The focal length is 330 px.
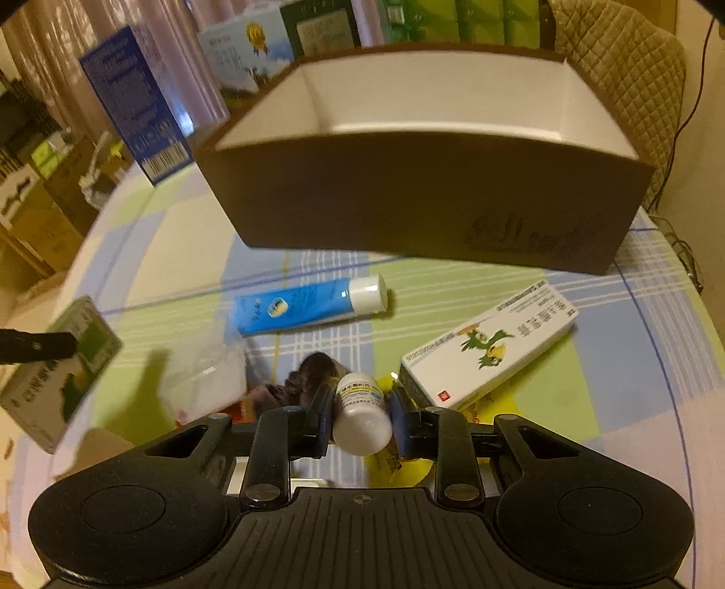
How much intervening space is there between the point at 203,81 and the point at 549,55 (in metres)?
1.413

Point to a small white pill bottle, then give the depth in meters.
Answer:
[361,408], 0.116 meters

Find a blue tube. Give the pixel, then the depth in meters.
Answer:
(308, 306), 0.259 meters

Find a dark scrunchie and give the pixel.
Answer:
(308,376)

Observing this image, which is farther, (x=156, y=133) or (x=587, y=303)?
(x=156, y=133)

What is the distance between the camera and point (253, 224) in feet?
0.962

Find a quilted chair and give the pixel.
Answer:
[621,68]

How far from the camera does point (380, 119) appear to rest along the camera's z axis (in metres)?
0.412

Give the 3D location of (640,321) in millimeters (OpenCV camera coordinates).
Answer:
(225, 6, 205)

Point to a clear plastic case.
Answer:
(209,372)

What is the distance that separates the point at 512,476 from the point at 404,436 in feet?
0.129

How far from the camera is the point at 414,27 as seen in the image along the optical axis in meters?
0.317

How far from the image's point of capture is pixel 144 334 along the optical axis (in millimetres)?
302

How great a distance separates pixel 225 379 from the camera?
22.6 cm

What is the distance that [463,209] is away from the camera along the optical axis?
0.224m

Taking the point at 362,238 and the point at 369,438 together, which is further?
the point at 362,238

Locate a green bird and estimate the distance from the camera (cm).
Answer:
(487, 346), 18.5 cm

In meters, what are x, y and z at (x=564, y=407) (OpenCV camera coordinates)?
(0.134, 0.062, 0.190)

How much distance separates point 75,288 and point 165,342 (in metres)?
0.275

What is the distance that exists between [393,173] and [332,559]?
216 mm

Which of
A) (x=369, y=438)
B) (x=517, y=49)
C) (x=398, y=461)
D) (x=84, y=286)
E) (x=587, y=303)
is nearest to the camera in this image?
(x=369, y=438)

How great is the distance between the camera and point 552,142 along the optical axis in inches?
6.17

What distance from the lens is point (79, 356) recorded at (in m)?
0.185
